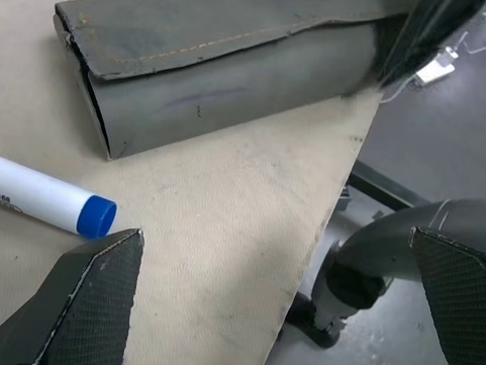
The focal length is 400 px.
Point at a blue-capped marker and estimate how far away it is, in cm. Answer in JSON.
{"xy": [15, 186], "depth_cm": 11.7}
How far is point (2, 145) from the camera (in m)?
0.133
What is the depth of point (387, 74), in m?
0.163
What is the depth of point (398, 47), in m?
0.156
